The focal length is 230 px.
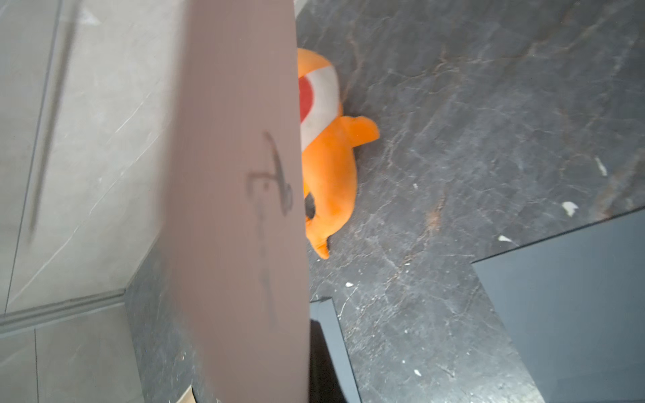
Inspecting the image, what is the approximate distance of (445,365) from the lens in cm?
22.3

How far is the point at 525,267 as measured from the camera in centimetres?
19.2

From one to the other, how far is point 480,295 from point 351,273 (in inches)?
5.07

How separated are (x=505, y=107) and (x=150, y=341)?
81.6 cm

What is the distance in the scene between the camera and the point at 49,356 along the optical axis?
1.907ft

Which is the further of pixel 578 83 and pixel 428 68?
pixel 428 68

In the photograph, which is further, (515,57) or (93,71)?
(93,71)

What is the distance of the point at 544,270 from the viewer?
186 mm

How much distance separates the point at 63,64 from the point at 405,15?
41.8 cm

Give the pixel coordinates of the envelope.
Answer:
(237, 209)

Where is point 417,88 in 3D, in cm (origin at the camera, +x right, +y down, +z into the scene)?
(11.7, -11.6, 24.6)

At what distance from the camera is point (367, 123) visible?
24.4 cm

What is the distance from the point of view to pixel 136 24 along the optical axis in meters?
0.287

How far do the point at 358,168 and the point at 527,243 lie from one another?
6.67 inches

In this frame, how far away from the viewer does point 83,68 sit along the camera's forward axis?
0.957ft

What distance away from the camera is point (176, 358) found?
50.7cm

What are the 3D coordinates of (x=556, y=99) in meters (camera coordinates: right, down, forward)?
(0.203, -0.079, 0.187)
